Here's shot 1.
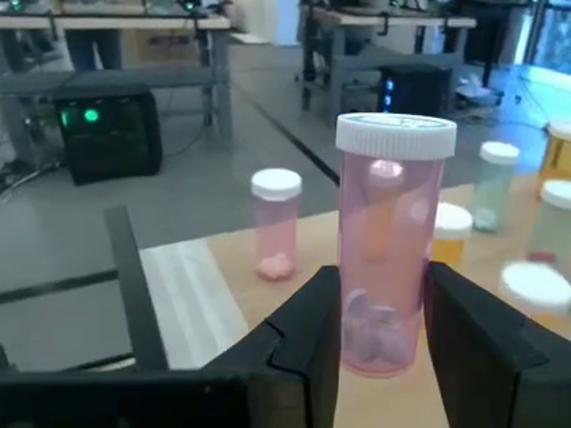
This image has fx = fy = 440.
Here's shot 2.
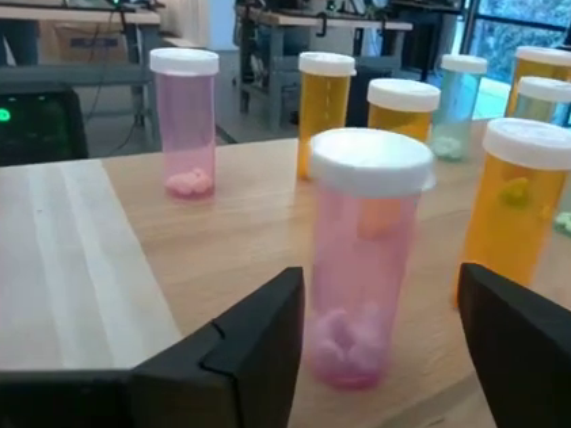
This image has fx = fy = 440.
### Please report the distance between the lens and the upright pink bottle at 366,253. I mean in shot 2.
Roughly 10 centimeters

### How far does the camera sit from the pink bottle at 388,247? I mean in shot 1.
Roughly 9 centimeters

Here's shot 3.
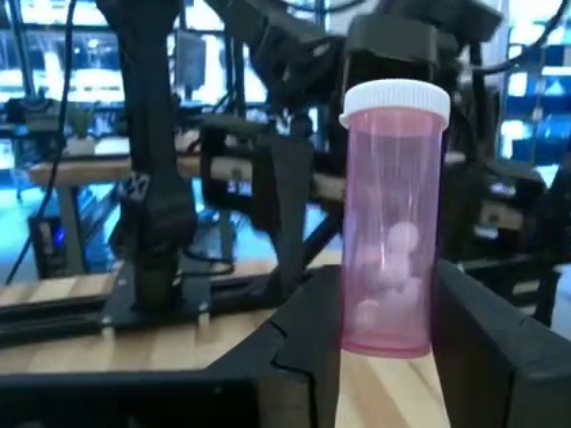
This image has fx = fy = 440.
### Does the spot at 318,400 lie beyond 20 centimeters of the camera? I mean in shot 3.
No

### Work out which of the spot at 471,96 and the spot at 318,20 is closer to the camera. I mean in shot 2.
The spot at 471,96

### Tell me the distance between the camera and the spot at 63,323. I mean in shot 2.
Roughly 13 centimeters

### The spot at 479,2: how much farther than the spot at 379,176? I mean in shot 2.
Roughly 447 centimeters

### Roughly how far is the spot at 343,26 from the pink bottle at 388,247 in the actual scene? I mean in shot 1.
Roughly 325 centimeters

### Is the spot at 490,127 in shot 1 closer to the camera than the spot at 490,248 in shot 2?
No

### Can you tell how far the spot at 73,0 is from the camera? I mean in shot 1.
Roughly 261 centimeters

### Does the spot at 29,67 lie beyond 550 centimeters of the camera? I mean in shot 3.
No

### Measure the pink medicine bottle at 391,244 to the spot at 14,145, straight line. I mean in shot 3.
Roughly 441 centimeters

